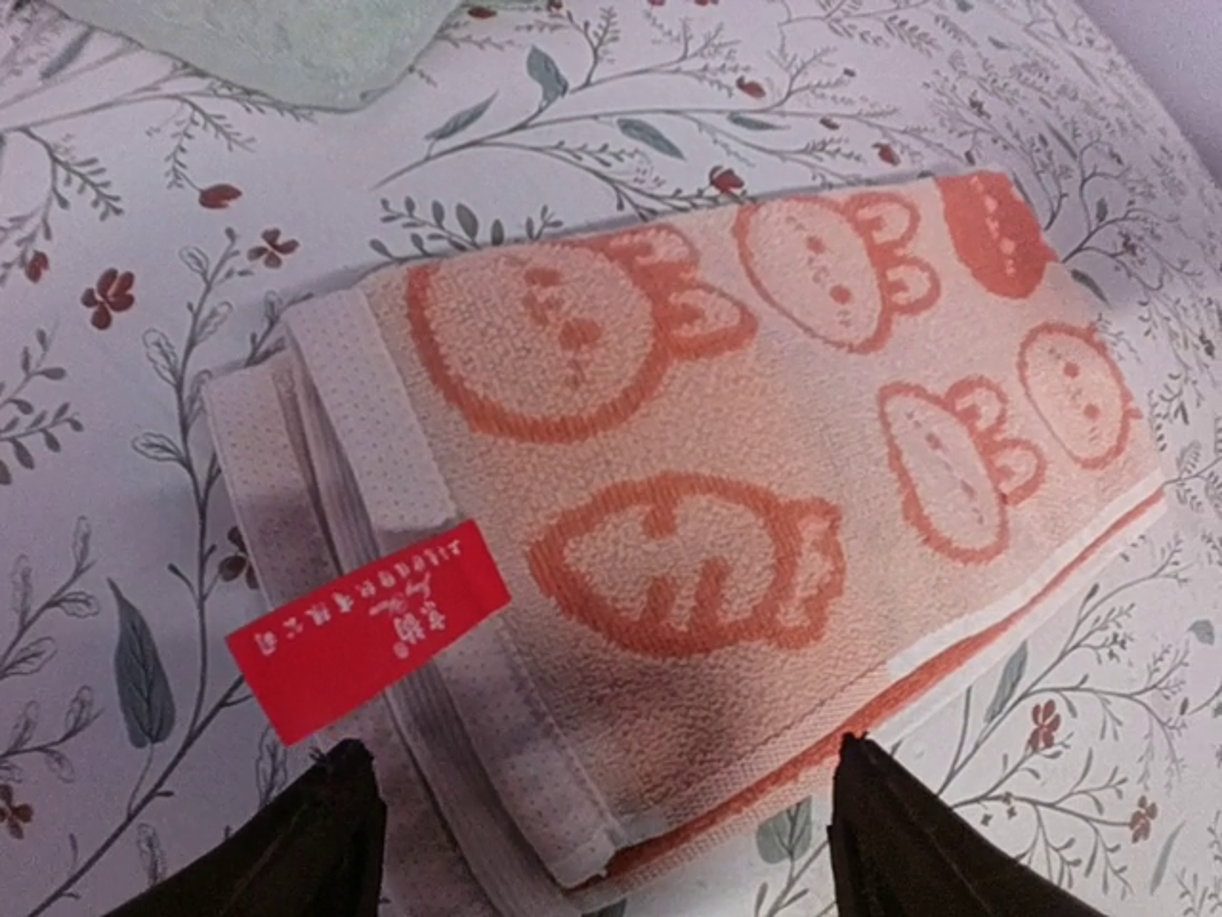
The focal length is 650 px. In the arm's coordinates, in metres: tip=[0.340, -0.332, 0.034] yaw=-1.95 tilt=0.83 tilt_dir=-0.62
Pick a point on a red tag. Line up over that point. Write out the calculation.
Red tag: at (329, 650)
Going straight down, the gripper lands at: (589, 768)
Error right in the image ≈ -0.041 m
Error up in the image ≈ 0.018 m
Image right, in the arm's axes = (cos(yaw), sin(yaw)) = (cos(-1.95), sin(-1.95)) = (-0.370, -0.929)
Image up, in the arm's axes = (-sin(yaw), cos(yaw)) = (0.929, -0.370)
Move = error right × image right + error up × image up = -0.041 × (-0.370, -0.929) + 0.018 × (0.929, -0.370) = (0.032, 0.031) m
New position = tip + move = (0.340, -0.332) + (0.032, 0.031) = (0.372, -0.301) m
Length of the move = √(0.032² + 0.031²) = 0.045 m
Lined up already (within 0.02 m)? 0.045 ≥ 0.02, so no
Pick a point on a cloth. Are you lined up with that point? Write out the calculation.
Cloth: at (739, 444)
Going straight down, the gripper lands at: (589, 768)
Error right in the image ≈ 0.028 m
Error up in the image ≈ 0.061 m
Image right, in the arm's axes = (cos(yaw), sin(yaw)) = (cos(-1.95), sin(-1.95)) = (-0.370, -0.929)
Image up, in the arm's axes = (-sin(yaw), cos(yaw)) = (0.929, -0.370)
Move = error right × image right + error up × image up = 0.028 × (-0.370, -0.929) + 0.061 × (0.929, -0.370) = (0.046, -0.049) m
New position = tip + move = (0.340, -0.332) + (0.046, -0.049) = (0.386, -0.381) m
Length of the move = √(0.046² + (-0.049)²) = 0.067 m
Lined up (within 0.02 m)? 0.067 ≥ 0.02, so no
